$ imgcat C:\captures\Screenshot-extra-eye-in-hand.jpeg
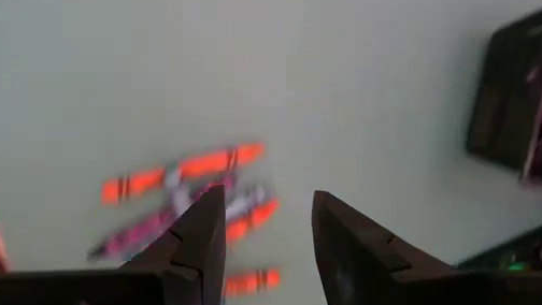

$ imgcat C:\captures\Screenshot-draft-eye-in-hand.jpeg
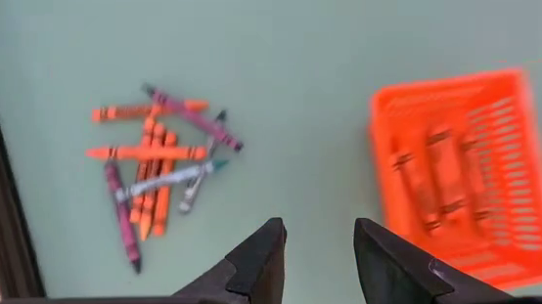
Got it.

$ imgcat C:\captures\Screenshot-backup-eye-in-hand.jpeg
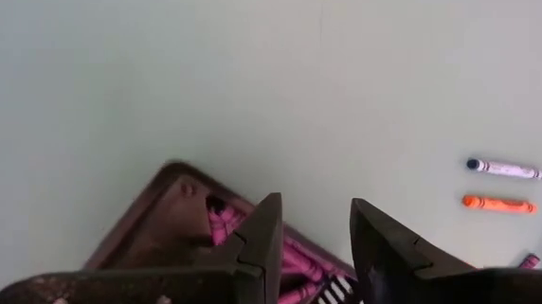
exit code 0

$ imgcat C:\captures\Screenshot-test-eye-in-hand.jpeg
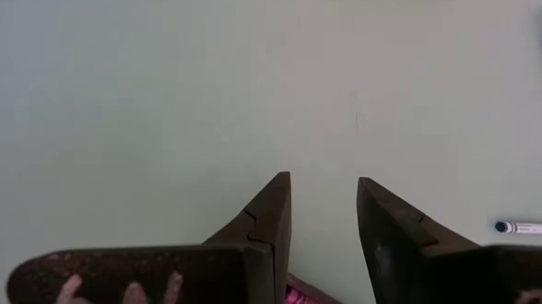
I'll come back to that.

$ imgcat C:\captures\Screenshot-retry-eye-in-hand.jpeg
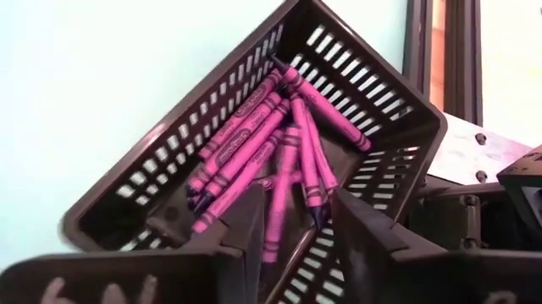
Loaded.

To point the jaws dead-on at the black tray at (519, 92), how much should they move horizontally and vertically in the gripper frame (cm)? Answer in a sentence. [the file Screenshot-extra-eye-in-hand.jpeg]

The offset is 15.8 cm right and 1.4 cm up.

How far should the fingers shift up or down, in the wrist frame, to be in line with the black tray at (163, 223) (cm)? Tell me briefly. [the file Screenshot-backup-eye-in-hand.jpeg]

Should be 3.6 cm down.

